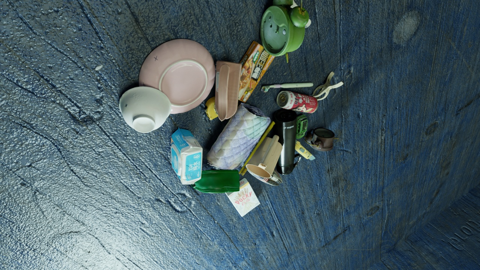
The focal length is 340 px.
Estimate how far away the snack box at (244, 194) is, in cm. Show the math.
Edges: (239, 180), (257, 205)
True size across the view ≈ 10.8 cm
Size in pixels = √((257 − 239)² + (205 − 180)²) = 31 px
Depth = focal length × true size / size in pixels = 340 × 10.8 / 31 = 118.5 cm
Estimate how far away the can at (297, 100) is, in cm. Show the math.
Edges: (276, 97), (317, 106)
True size across the view ≈ 12.8 cm
Size in pixels = √((317 − 276)² + (106 − 97)²) = 42 px
Depth = focal length × true size / size in pixels = 340 × 12.8 / 42 = 103.6 cm
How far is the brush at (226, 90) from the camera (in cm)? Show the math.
Edges: (229, 61), (222, 121)
True size across the view ≈ 14.8 cm
Size in pixels = √((229 − 222)² + (121 − 61)²) = 60 px
Depth = focal length × true size / size in pixels = 340 × 14.8 / 60 = 83.9 cm
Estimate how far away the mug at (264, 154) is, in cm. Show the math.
Edges: (277, 135), (251, 172)
True size across the view ≈ 13.9 cm
Size in pixels = √((277 − 251)² + (172 − 135)²) = 45 px
Depth = focal length × true size / size in pixels = 340 × 13.9 / 45 = 105.0 cm
